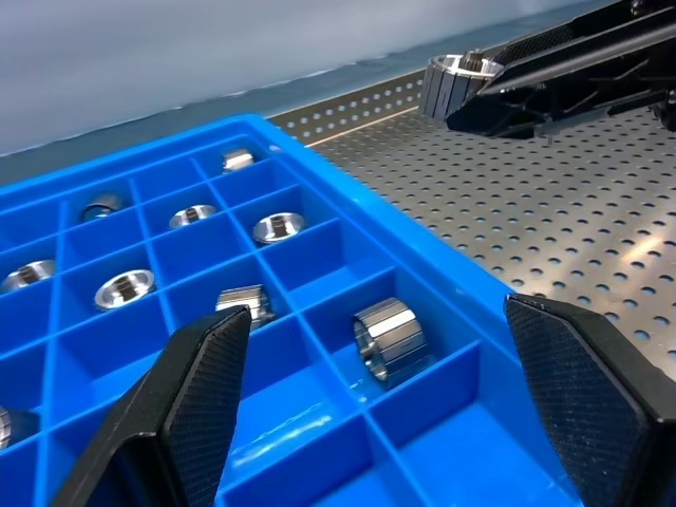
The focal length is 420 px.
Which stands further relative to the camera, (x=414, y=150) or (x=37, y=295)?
(x=414, y=150)

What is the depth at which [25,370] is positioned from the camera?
0.579 ft

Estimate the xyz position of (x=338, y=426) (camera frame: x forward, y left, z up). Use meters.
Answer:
(0.133, 0.000, -0.054)

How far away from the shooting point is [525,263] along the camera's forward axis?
0.828 feet

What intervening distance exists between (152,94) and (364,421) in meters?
0.526

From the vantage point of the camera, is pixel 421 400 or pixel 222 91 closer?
pixel 421 400

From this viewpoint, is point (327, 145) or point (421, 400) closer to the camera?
point (421, 400)

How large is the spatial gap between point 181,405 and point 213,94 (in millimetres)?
566

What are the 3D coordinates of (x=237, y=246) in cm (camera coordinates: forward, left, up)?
(25.5, 6.3, 0.7)

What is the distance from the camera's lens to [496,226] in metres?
0.285

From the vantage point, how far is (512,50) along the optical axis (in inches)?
5.74

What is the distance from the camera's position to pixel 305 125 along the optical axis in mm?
445

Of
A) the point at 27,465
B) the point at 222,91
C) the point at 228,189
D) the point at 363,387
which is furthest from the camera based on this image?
the point at 222,91

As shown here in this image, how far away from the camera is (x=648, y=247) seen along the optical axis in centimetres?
25.2

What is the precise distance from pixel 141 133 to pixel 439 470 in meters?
0.501

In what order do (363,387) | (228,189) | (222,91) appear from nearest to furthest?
1. (363,387)
2. (228,189)
3. (222,91)

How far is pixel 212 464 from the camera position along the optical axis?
0.077 m

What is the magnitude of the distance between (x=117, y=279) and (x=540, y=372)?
0.206m

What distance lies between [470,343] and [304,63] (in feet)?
1.781

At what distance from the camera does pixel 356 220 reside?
0.212 m

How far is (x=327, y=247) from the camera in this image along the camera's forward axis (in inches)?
9.24

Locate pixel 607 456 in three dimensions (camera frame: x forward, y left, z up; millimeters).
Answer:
(66, -43, -32)

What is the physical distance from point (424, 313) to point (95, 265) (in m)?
0.173
